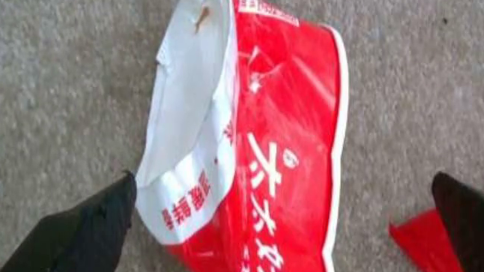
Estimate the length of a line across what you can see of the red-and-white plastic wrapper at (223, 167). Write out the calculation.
Actual span ≈ 10.7 cm
Endpoints: (140, 165), (340, 172)
Span in pixels = sqrt((340 - 140)^2 + (172 - 165)^2) = 200 px
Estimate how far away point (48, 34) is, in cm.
19.4
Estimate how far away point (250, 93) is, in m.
0.18
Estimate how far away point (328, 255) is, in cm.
19.2
